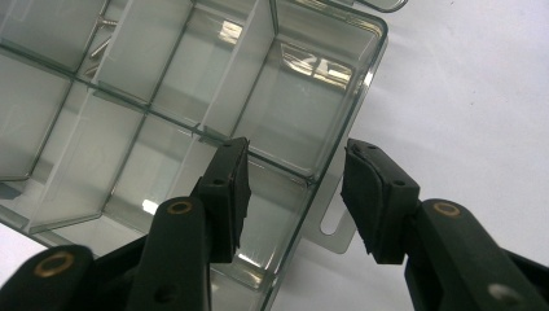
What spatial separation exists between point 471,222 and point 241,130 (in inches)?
4.13

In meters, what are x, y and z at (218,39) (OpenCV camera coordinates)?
(-0.029, -0.062, 0.149)

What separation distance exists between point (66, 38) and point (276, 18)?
10.7 cm

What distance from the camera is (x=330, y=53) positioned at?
0.471 ft

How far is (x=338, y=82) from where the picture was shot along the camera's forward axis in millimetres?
142

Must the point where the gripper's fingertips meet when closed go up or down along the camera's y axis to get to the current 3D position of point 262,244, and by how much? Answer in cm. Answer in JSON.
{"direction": "down", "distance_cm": 3.6}

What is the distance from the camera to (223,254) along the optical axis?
0.078 m

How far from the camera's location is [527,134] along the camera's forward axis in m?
0.135

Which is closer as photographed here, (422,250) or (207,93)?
(422,250)

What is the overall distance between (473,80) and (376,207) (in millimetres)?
108

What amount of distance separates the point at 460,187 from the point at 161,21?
163 millimetres

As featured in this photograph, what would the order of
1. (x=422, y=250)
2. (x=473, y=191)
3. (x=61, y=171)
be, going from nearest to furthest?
(x=422, y=250), (x=61, y=171), (x=473, y=191)

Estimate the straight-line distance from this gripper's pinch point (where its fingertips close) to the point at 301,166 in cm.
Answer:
2.9

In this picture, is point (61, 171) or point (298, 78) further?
point (298, 78)

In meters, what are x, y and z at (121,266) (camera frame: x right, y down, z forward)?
(-0.035, 0.025, 0.064)

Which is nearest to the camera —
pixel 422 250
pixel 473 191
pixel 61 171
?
pixel 422 250

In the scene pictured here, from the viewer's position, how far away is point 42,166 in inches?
6.03

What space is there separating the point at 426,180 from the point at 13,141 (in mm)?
205

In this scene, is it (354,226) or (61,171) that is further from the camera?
(354,226)

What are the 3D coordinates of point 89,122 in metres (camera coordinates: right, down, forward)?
(-0.076, -0.014, 0.115)

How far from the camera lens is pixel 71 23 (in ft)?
0.462

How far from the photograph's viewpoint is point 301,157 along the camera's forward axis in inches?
5.56

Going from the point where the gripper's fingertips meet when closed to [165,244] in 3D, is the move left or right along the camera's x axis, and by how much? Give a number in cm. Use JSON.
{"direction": "left", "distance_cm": 3.2}

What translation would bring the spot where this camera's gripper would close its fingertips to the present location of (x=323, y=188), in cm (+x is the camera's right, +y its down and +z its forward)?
(1.6, 0.8, 2.8)

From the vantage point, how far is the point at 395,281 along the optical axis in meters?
0.136

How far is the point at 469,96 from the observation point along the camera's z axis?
139 millimetres

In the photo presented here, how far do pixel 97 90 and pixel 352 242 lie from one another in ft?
0.432
